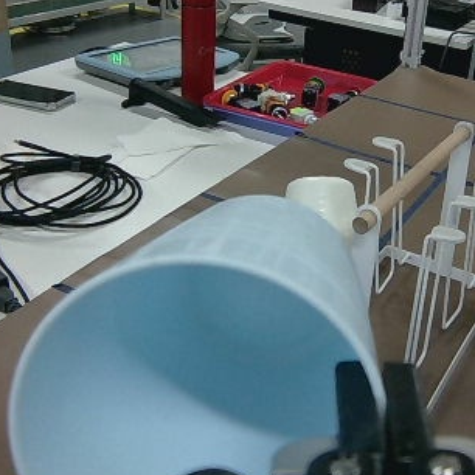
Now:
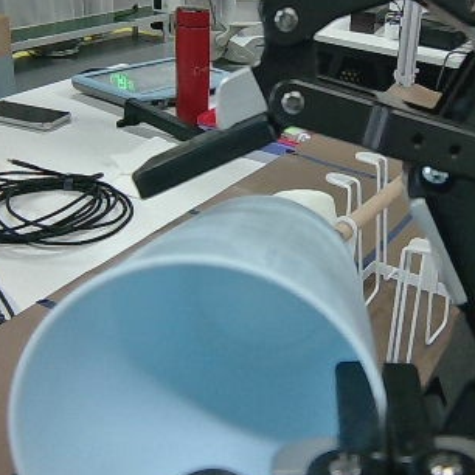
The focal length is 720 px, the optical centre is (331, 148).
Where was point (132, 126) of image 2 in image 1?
[137, 106]
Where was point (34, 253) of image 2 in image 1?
[45, 236]
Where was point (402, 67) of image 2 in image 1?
[409, 49]
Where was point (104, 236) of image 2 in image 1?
[115, 218]
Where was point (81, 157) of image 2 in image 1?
[88, 138]
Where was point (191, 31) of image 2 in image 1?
[197, 11]
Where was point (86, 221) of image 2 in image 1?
[95, 203]
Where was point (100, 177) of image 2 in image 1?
[108, 159]
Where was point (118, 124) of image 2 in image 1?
[123, 105]
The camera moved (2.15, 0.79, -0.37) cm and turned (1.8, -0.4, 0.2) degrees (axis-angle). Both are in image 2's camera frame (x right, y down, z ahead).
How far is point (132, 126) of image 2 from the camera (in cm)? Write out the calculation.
Same point in image 1: (137, 106)
Lens distortion: small
With the camera's turn undone = (137, 106) rotated by (-1.8, 0.4, -0.2) degrees = (143, 129)
Shift in x = 143 - 132 = 11 px
Pixels from centre = 143 - 331 = -188 px
Depth = (focal length * move right - pixels from centre * move ahead) / shift = (720 * 2.15 - (-188) * (-0.37)) / 11 = (1548 - 69.56) / 11 = 1478.44 / 11 = 134.4 cm
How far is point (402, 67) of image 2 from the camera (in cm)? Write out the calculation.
Same point in image 1: (409, 49)
Lens distortion: small
With the camera's turn undone = (409, 49) rotated by (-1.8, 0.4, -0.2) degrees = (413, 72)
Shift in x = 413 - 402 = 11 px
Pixels from centre = 413 - 331 = 82 px
Depth = (focal length * move right - pixels from centre * move ahead) / shift = (720 * 2.15 - 82 * (-0.37)) / 11 = (1548 - (-30.34)) / 11 = 1578.34 / 11 = 143.5 cm
